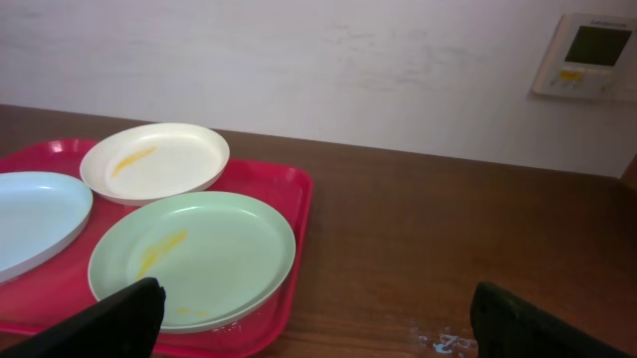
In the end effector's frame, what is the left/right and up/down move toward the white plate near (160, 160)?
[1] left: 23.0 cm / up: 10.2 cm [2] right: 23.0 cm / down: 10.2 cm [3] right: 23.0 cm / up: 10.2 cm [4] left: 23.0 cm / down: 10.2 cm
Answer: [4]
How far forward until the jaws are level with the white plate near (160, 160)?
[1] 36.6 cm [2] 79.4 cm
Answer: [1]
